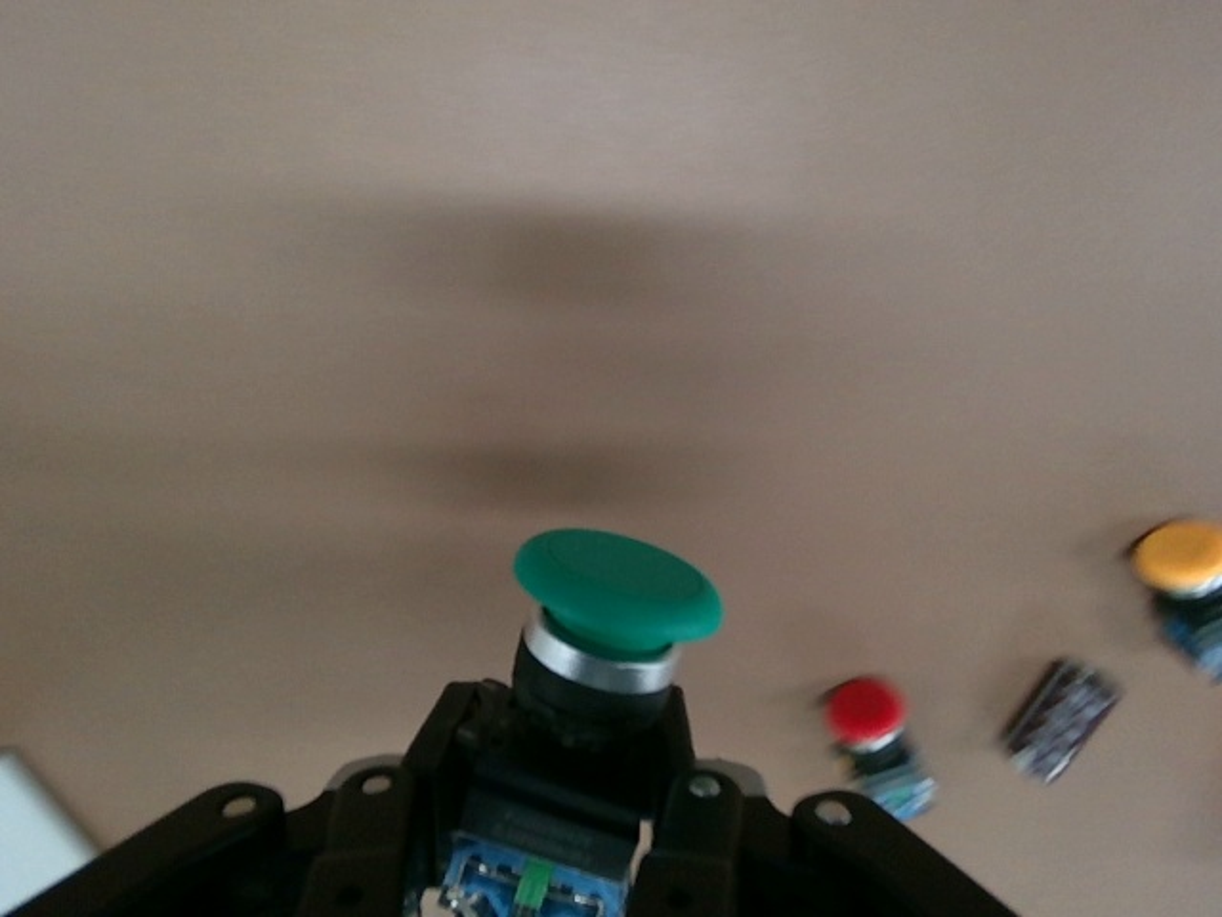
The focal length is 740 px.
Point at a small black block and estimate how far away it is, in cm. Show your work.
Position in the image: (1060, 717)
Endpoints: (1019, 768), (1093, 669)
Span in pixels = sqrt((1093 - 1019)^2 + (768 - 669)^2) = 124 px
Actual span ≈ 6.6 cm
Depth = focal length * actual span / span in pixels = 740 * 6.6 / 124 = 39.4 cm
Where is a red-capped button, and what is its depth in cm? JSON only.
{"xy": [869, 711], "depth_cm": 38.0}
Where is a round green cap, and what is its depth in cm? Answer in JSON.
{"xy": [617, 583], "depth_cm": 13.2}
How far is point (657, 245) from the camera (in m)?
0.312
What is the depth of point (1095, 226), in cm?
31.4
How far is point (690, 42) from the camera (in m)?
0.284
